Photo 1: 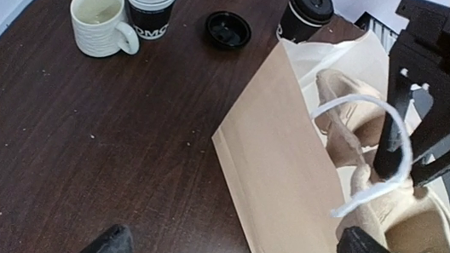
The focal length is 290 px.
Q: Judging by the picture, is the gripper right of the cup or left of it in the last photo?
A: Right
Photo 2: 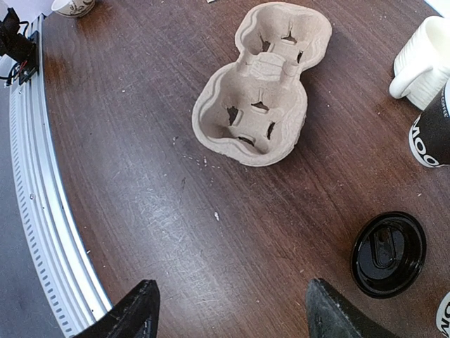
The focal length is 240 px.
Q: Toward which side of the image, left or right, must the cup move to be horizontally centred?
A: Left
